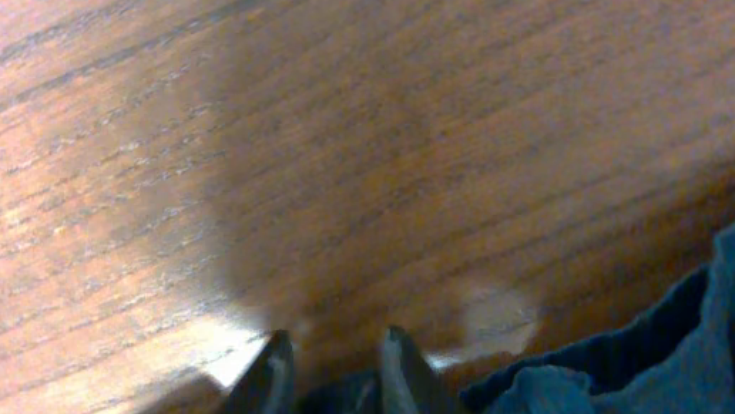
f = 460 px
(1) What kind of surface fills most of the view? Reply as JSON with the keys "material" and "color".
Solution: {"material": "wood or wood-look", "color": "brown"}
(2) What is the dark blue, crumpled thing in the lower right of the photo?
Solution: It looks like a piece of fabric, perhaps a garment.
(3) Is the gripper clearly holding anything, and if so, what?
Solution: Can't tell; its tips are near some fabric
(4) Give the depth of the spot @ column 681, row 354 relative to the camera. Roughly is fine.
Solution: 3 inches
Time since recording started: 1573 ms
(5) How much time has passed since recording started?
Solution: 1573 ms
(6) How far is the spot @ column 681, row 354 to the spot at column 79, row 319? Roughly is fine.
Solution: 5 inches
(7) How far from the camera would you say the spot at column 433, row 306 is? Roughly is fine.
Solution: 4 inches
